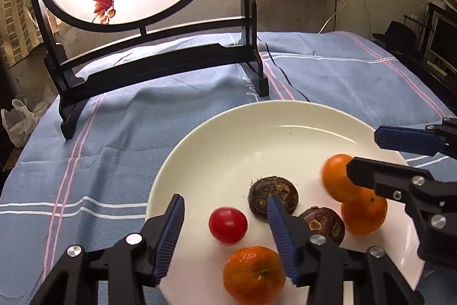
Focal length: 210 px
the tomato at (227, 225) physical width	3.0 centimetres
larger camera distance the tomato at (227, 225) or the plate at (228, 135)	the plate
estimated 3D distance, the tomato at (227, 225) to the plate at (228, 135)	10.7 centimetres
